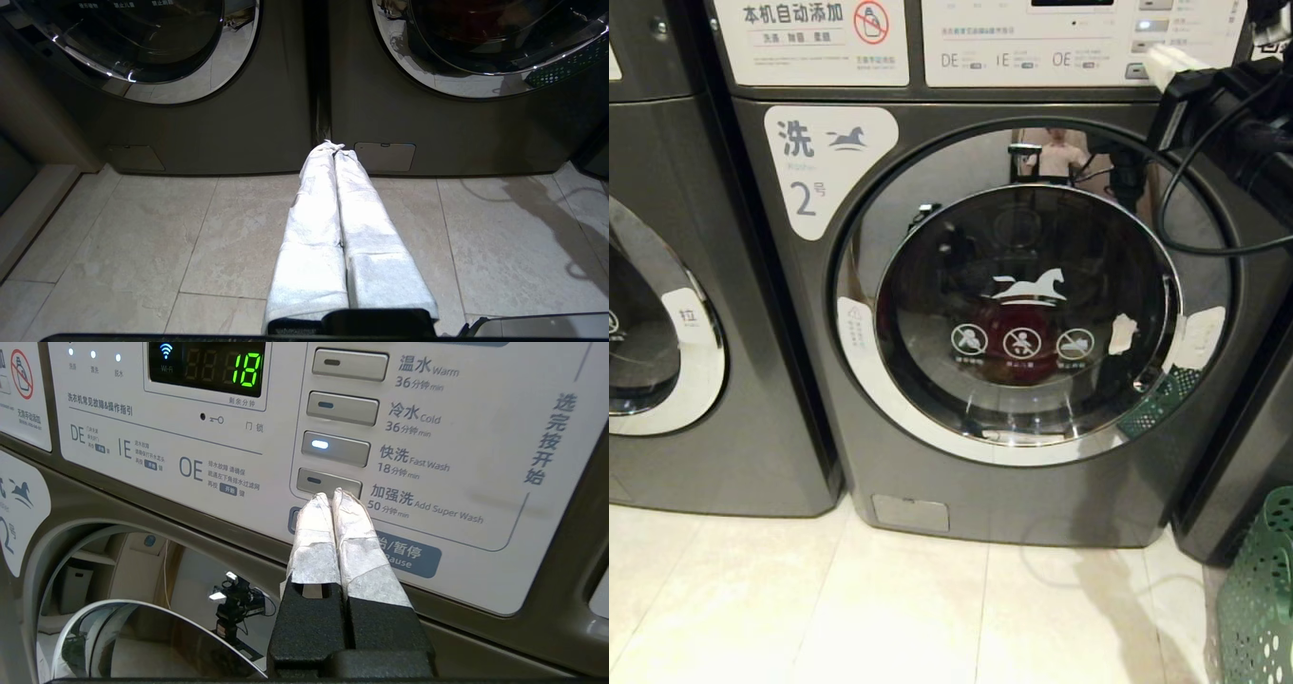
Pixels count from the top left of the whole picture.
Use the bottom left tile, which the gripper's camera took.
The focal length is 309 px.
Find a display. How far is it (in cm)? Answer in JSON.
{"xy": [247, 368], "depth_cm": 15.4}
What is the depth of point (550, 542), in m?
0.121
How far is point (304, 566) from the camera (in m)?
0.093
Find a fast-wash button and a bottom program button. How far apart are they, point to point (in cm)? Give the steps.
Fast-wash button: at (335, 447), depth: about 14.6 cm
Bottom program button: at (319, 481), depth: about 15.4 cm
Offset in the image plane: about 1.7 cm
Depth offset = 15.4 - 14.6 = 0.8 cm
Total distance = sqrt(offset in the image plane^2 + depth offset^2) = sqrt(1.7^2 + 0.8^2) = 1.9 cm
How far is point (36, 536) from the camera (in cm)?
30.4
